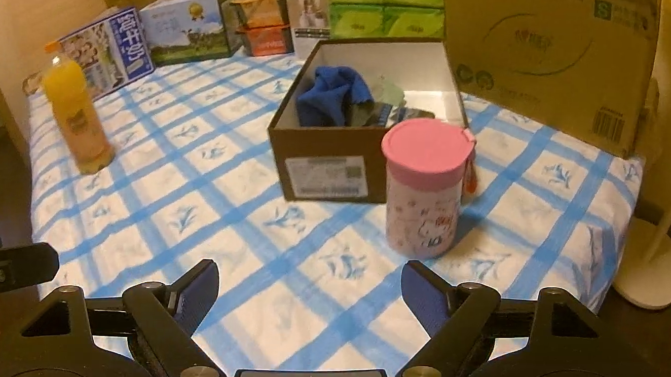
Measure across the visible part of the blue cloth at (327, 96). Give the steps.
Actual span ≈ 11.2 cm
Endpoints: (298, 96), (371, 96)
Apparent span = 371 − 298 = 73 px
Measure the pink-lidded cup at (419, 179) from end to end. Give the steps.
Actual span ≈ 15.8 cm
Endpoints: (402, 254), (434, 119)
Apparent span = √((434 − 402)² + (254 − 119)²) = 139 px
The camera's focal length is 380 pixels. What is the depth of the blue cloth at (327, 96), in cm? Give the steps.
Depth = focal length × actual span / apparent span = 380 × 11.2 / 73 = 58.3 cm
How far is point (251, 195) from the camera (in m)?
0.555
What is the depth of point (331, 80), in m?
0.566
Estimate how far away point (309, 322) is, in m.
0.379
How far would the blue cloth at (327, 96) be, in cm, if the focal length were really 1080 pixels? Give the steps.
Depth = focal length × actual span / apparent span = 1080 × 11.2 / 73 = 165.7 cm
